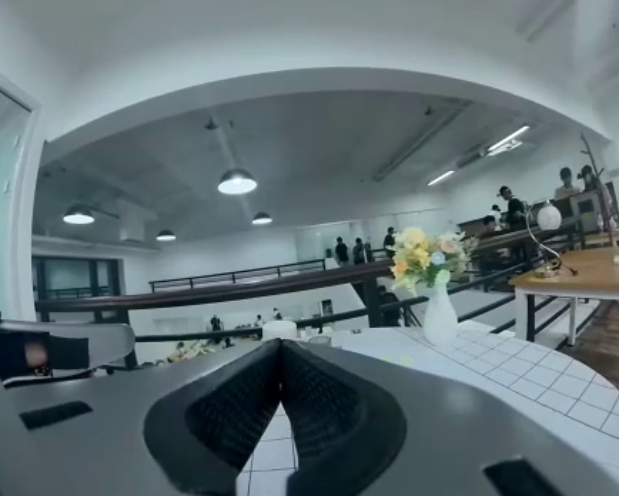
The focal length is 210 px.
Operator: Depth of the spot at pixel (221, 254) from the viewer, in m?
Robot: 5.35
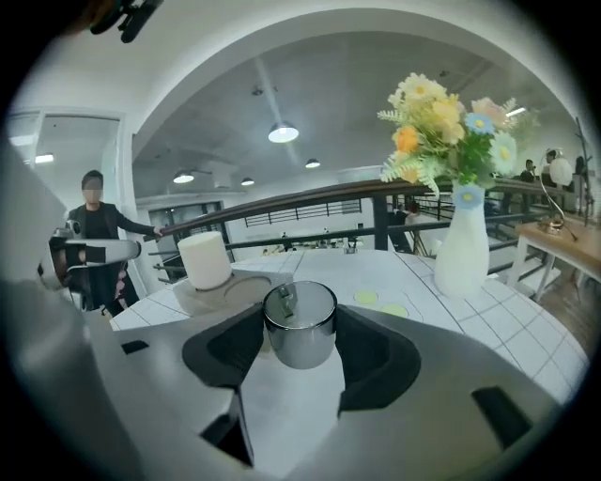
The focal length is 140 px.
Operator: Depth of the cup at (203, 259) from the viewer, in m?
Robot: 0.21
